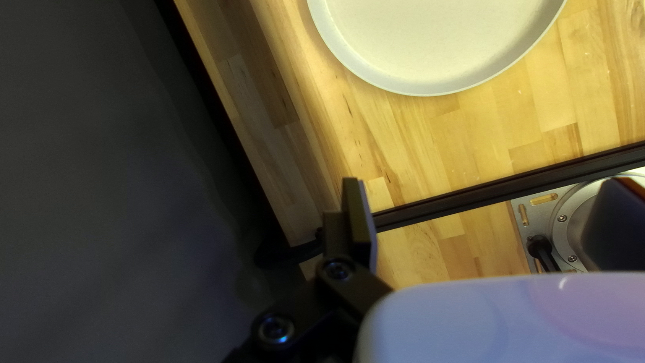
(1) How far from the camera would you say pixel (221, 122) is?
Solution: ~541 mm
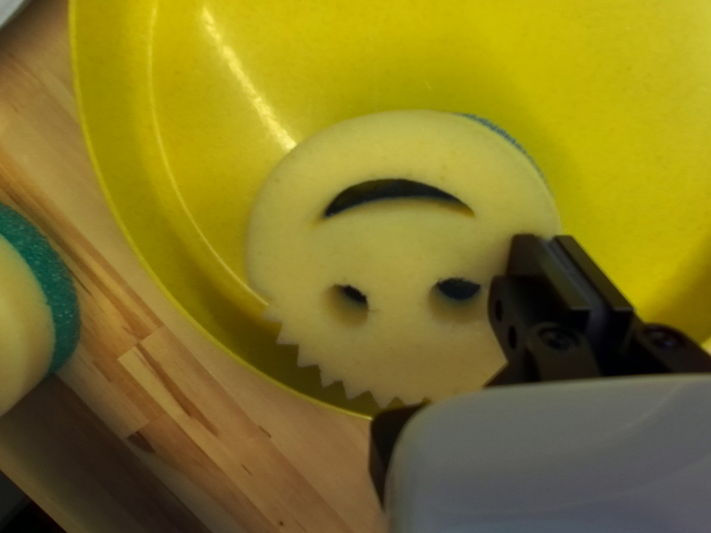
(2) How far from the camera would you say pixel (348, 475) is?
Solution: ~258 mm
